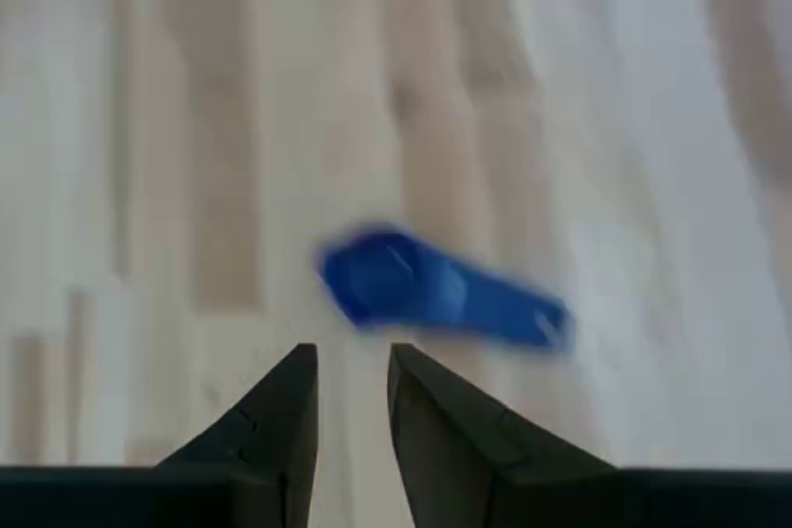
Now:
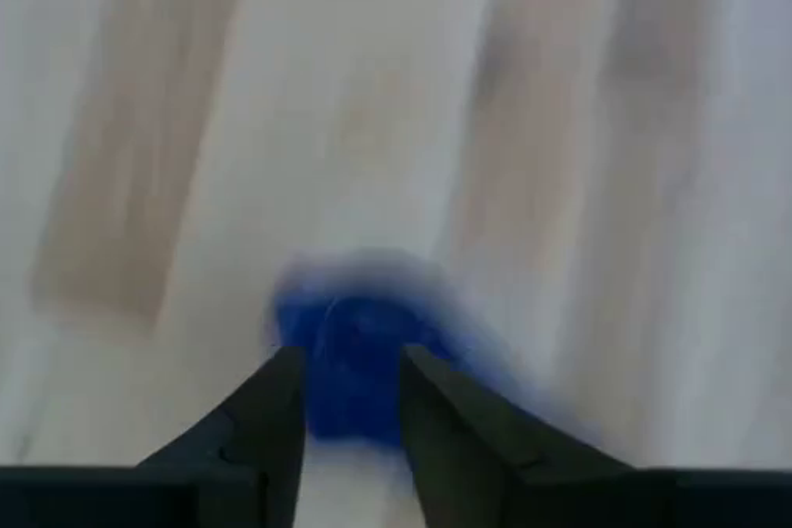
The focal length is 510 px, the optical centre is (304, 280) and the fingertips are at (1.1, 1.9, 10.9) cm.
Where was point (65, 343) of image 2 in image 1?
[215, 332]
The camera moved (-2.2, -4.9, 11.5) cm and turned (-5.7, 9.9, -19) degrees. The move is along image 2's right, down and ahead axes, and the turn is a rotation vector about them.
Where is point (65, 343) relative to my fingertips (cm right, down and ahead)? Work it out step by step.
Match in image 1: (215, 332)
Lens distortion: small
Without the rotation = (215, 332) rotated by (5.7, -9.9, 19) degrees = (118, 235)
Shift in y = 235 - 343 = -108 px
Pixels from centre = 235 - 280 = -45 px
Depth = (focal length × move down - pixels from centre × move ahead) / shift = (510 × (-4.9) - (-45) × 11.5) / (-108) = (-2499 - (-517.5)) / (-108) = -1981.5 / (-108) = 18.3 cm
Right of the camera = (x - centre x) × depth / focal length = (65 - 304) × 18.3 / 510 = -8.6 cm
Down from the camera = (y - centre y) × depth / focal length = (343 - 280) × 18.3 / 510 = 2.3 cm
Offset = (right, down, depth) - fingertips = (-8.6, 2.3, 18.3) - (1.1, 1.9, 10.9) = (-9.7, 0.4, 7.4) cm
Between the fingers? no
